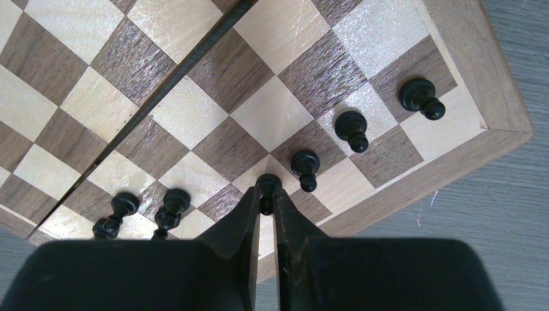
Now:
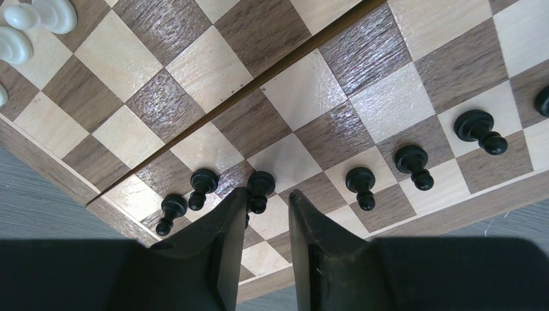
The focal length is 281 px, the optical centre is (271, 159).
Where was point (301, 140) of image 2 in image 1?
[200, 157]
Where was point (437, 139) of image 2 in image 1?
[326, 141]
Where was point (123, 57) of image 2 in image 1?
[20, 102]
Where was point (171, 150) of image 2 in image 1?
[88, 179]
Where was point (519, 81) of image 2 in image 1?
[378, 81]
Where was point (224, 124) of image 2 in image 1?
[127, 151]
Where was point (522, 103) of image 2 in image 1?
[389, 100]
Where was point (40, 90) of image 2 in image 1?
out of view
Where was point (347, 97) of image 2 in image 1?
[228, 114]
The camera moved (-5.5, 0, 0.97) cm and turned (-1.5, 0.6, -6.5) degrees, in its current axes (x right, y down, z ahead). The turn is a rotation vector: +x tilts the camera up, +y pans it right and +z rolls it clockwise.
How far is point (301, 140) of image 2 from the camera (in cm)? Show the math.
Match in image 1: (200, 157)
Lens distortion: small
Corrected for the turn = (200, 157) rotated by (1.5, -0.6, 6.5) degrees = (198, 141)
Parallax in x = 198 - 301 = -103 px
Pixels from centre = 198 - 271 = -73 px
Depth = (focal length * move right - pixels from centre * move ahead) / parallax = (281 * (-5.5) - (-73) * 0.97) / (-103) = (-1545.5 - (-70.81)) / (-103) = -1474.69 / (-103) = 14.3 cm
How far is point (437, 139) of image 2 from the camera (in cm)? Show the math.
Match in image 1: (326, 141)
Lens distortion: small
Corrected for the turn = (326, 141) rotated by (1.5, -0.6, 6.5) degrees = (325, 140)
Parallax in x = 325 - 437 = -112 px
Pixels from centre = 325 - 271 = 54 px
Depth = (focal length * move right - pixels from centre * move ahead) / parallax = (281 * (-5.5) - 54 * 0.97) / (-112) = (-1545.5 - 52.38) / (-112) = -1597.88 / (-112) = 14.3 cm
